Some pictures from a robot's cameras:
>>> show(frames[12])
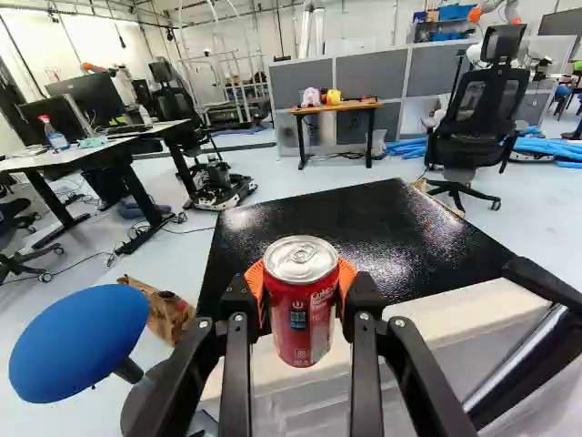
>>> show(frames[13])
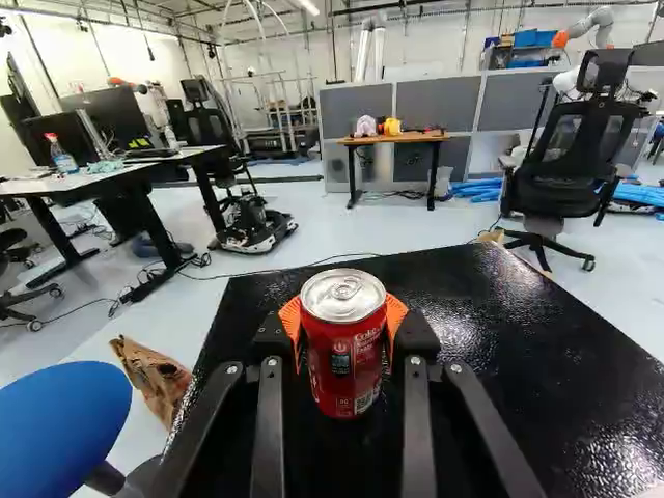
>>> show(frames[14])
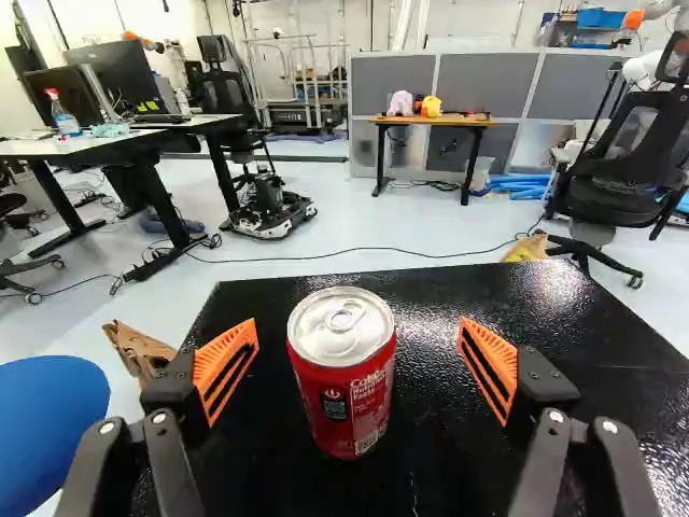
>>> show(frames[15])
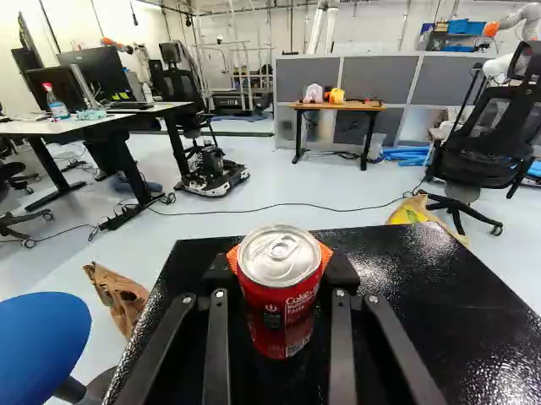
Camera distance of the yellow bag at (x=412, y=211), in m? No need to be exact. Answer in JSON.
{"result_m": 1.35}
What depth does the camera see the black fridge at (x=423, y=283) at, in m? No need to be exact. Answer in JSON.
{"result_m": 0.27}
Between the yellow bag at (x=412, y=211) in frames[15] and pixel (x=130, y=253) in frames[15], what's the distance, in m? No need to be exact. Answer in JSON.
{"result_m": 1.96}
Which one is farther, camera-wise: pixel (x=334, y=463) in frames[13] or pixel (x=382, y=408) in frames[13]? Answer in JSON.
{"result": "pixel (x=382, y=408) in frames[13]"}
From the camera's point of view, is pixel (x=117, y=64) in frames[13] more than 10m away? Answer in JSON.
{"result": false}
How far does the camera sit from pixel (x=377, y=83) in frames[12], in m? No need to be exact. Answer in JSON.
{"result_m": 2.67}
